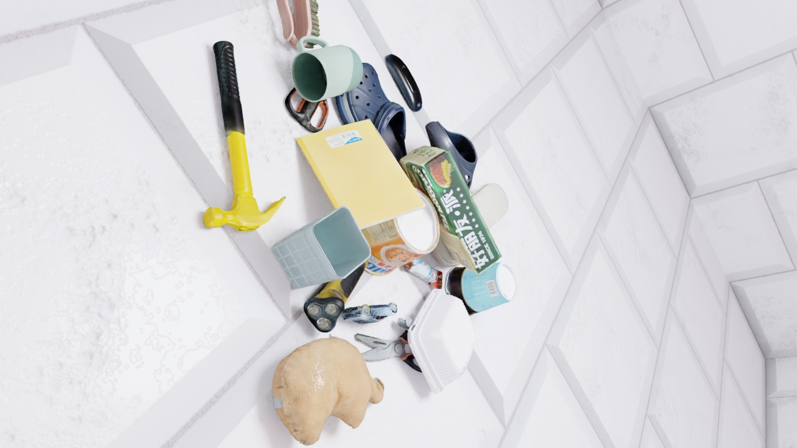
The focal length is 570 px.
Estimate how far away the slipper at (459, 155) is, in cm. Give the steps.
Edges: (426, 124), (472, 177)
Real size across the line of sight ~ 14.2 cm
Size in the image = sqrt((472 - 426)**2 + (177 - 124)**2) = 70 px
Depth = focal length * real size / size in the image = 570 * 14.2 / 70 = 115.6 cm
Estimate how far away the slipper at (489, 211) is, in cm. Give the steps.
Edges: (502, 188), (436, 261)
Real size across the line of sight ~ 21.2 cm
Size in the image = sqrt((502 - 436)**2 + (261 - 188)**2) = 98 px
Depth = focal length * real size / size in the image = 570 * 21.2 / 98 = 123.3 cm
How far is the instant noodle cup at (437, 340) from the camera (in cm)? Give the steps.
Edges: (437, 289), (437, 392)
Real size across the line of sight ~ 18.9 cm
Size in the image = 392 - 289 = 103 px
Depth = focal length * real size / size in the image = 570 * 18.9 / 103 = 104.6 cm
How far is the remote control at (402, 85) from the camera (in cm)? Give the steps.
Edges: (389, 54), (420, 110)
Real size across the line of sight ~ 13.9 cm
Size in the image = sqrt((420 - 389)**2 + (110 - 54)**2) = 64 px
Depth = focal length * real size / size in the image = 570 * 13.9 / 64 = 123.8 cm
